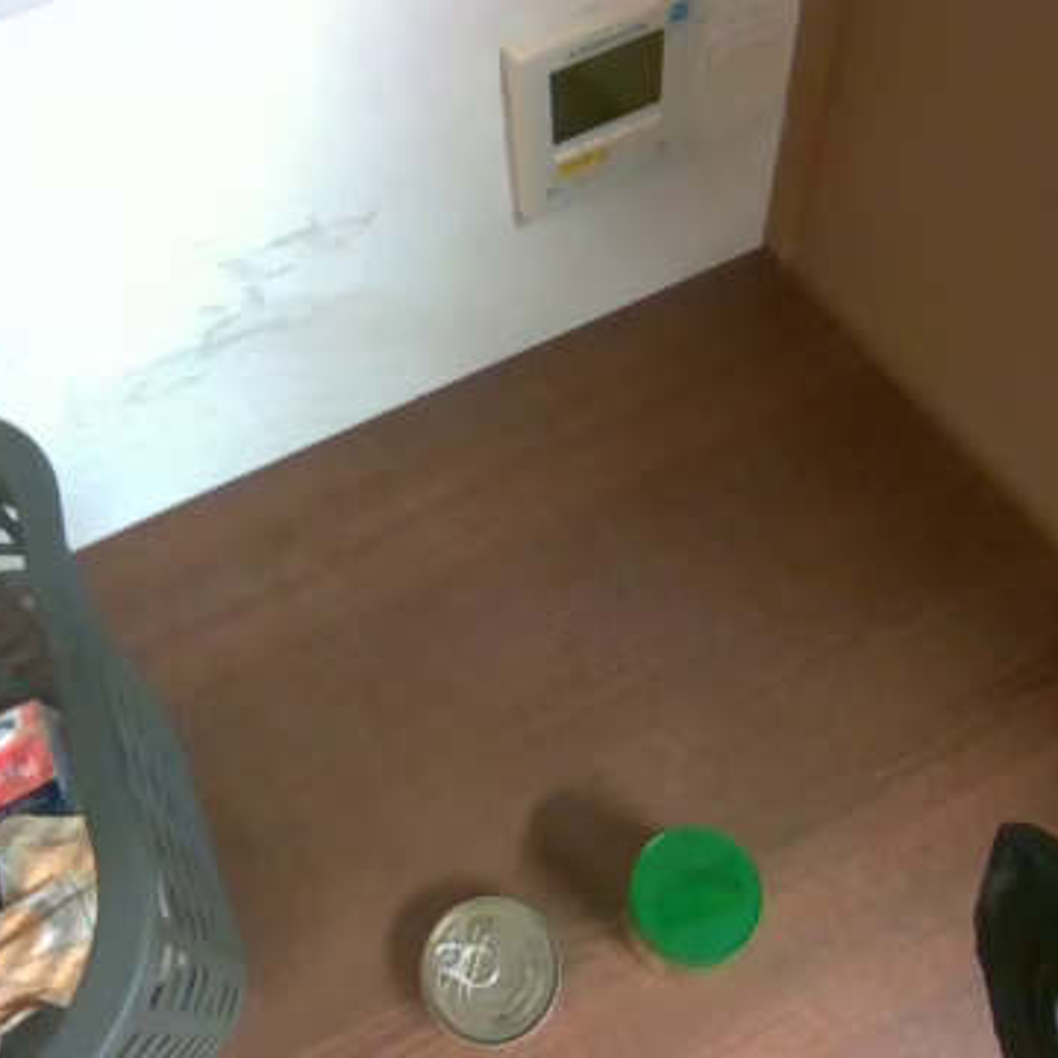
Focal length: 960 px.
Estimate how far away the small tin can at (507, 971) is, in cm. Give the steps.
Physical span ~ 7.5 cm
Edges: (421, 971), (559, 971)
Span in the image = 559 - 421 = 138 px
Distance from the camera = focal length * physical span / span in the image = 960 * 7.5 / 138 = 52.2 cm
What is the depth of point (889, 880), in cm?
54.9
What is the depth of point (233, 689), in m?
0.65
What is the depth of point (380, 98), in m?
0.54
